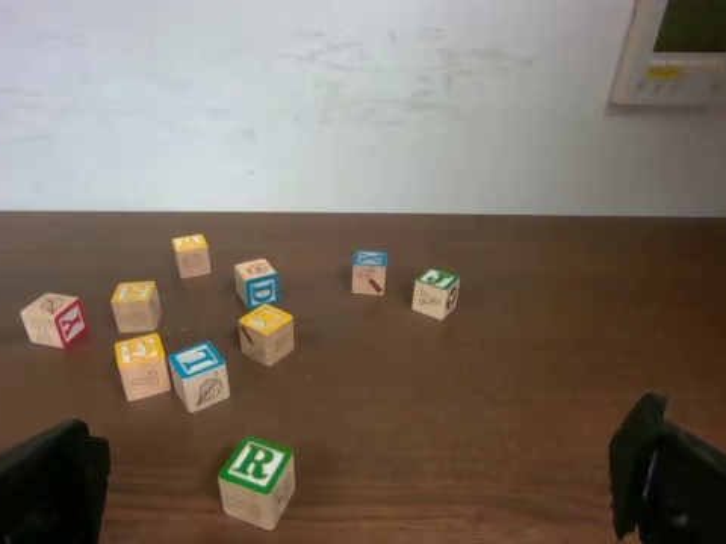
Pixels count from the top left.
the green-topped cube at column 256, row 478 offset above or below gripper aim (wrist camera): 129 mm down
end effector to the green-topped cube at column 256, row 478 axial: 111 mm
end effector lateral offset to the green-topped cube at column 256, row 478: 41 mm to the left
